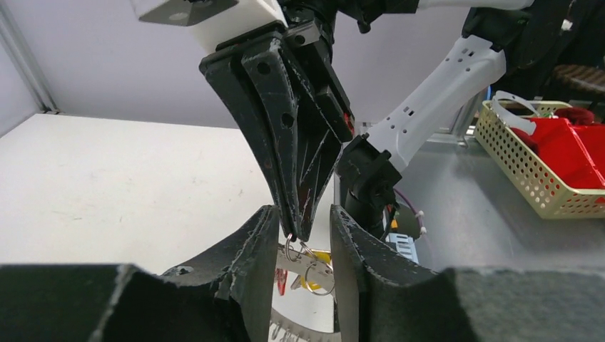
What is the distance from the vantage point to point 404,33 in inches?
24.01

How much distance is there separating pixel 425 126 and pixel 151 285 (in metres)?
0.424

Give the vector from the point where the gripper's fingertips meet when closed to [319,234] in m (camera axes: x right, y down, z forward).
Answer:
(0.021, 0.079, 0.342)

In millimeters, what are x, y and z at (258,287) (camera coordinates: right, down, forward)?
(-15, 35, 94)

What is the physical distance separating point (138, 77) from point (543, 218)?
2.890 ft

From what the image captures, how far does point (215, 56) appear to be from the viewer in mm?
190

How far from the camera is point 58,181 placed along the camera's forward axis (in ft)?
1.794

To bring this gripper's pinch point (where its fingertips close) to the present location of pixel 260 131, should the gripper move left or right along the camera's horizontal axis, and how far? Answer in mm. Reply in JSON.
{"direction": "left", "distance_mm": 28}

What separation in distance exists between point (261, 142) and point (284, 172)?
0.024 meters

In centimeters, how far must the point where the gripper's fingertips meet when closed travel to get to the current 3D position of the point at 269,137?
6.8

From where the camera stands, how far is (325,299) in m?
0.415

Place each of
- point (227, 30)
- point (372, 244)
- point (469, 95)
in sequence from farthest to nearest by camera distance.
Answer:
point (469, 95) → point (227, 30) → point (372, 244)

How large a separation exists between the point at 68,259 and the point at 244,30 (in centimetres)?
44.5

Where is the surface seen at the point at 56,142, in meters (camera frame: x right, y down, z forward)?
(-0.511, -0.063, 0.625)

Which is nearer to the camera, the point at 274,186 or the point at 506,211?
the point at 274,186

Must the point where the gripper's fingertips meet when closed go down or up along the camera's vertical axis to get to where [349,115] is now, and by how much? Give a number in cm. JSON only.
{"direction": "up", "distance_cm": 6.2}

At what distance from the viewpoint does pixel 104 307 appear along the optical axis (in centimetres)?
3.1

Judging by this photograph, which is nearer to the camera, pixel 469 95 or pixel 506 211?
pixel 469 95

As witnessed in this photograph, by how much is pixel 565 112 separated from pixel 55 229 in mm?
1008

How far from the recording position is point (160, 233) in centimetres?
47.9

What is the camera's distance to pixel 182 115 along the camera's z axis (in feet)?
2.504

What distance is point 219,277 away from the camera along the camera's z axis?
6.4 centimetres

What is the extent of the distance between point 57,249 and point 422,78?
728 mm

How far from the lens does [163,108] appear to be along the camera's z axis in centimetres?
75.5

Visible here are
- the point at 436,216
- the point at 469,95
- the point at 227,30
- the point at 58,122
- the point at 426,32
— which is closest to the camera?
the point at 227,30

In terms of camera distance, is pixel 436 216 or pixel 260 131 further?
pixel 436 216

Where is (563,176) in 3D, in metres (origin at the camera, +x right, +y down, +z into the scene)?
(0.456, 0.005, 0.542)
